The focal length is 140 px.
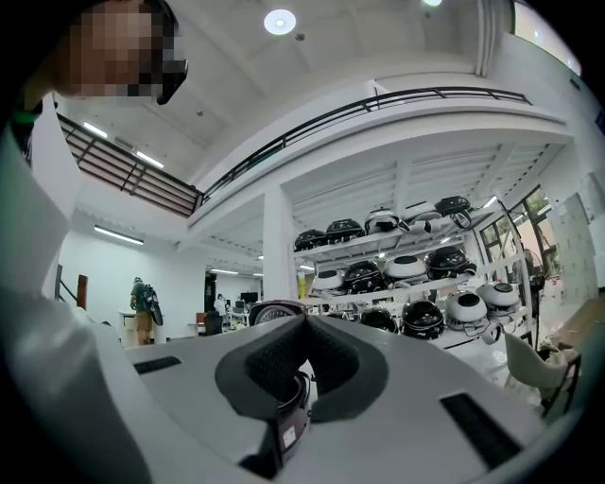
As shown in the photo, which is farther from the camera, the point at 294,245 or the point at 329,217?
the point at 329,217

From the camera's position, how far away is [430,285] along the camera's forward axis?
0.771 meters

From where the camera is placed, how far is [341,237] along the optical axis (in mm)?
1114

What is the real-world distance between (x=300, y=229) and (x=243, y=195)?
1.562 metres

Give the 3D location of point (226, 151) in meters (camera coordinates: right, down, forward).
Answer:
(-2.230, -2.678, 3.268)

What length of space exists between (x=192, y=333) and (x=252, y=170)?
15.389 ft

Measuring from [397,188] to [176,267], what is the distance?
5.557 meters

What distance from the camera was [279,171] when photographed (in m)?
1.575

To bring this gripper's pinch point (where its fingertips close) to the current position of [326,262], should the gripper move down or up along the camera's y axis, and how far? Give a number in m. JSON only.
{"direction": "down", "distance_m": 0.141}

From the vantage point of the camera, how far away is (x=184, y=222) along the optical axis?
8.544 feet

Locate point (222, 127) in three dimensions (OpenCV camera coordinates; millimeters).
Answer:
(-2605, -3757, 3311)

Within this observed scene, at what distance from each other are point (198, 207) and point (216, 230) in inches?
54.23

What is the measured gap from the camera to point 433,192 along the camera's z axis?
6.756 ft

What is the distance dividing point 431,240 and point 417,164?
3.632 ft

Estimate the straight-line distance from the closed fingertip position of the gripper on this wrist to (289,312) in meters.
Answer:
0.449

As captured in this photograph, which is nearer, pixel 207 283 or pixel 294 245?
pixel 294 245

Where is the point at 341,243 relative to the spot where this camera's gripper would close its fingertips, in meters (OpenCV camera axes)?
(0.295, -0.082, 1.024)

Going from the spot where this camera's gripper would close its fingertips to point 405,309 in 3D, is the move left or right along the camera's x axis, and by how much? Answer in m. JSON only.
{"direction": "right", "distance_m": 0.880}

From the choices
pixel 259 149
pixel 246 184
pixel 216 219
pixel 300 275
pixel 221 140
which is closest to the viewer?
pixel 300 275

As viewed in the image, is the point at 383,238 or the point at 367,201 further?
the point at 367,201

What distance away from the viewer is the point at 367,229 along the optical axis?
1185 millimetres

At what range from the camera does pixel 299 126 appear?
1.982 meters

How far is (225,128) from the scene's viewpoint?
3.366 metres

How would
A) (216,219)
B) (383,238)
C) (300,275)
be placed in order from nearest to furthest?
(383,238) → (300,275) → (216,219)

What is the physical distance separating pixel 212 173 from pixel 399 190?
5.045 meters

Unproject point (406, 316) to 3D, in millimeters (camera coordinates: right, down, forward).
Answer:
(834, 577, 982)

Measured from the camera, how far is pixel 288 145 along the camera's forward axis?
6.594 ft
